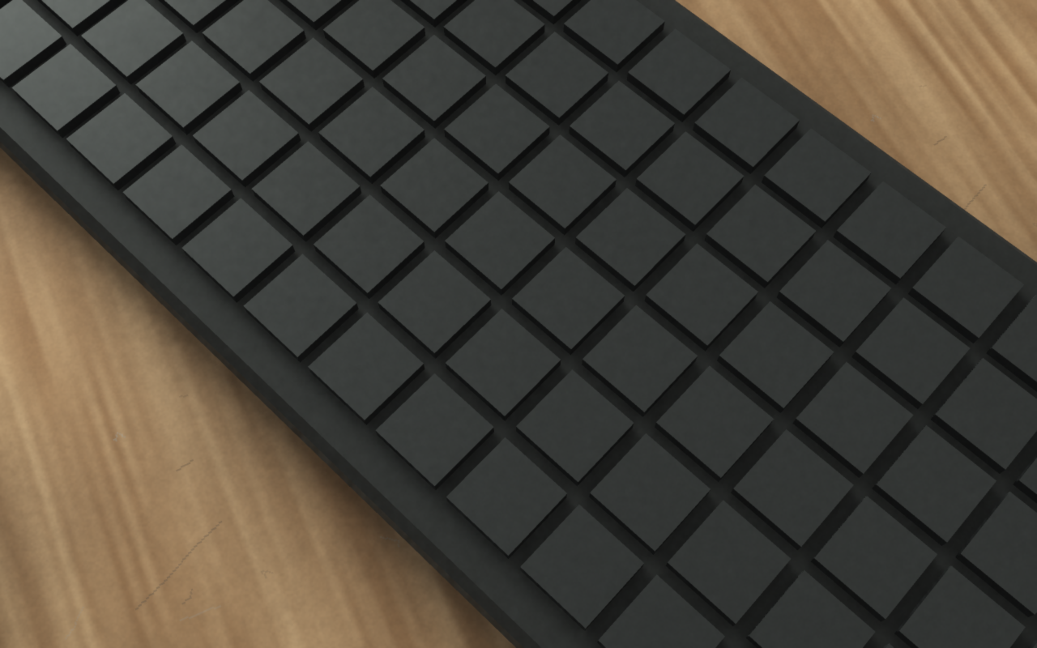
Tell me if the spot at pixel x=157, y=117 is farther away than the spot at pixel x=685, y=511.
Yes
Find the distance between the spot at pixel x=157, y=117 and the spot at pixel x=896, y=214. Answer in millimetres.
Around 159 millimetres
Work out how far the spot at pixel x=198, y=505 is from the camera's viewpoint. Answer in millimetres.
Around 233 millimetres
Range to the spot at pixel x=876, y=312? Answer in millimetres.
Around 235 millimetres
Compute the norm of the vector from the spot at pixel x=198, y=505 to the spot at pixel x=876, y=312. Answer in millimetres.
Around 142 millimetres
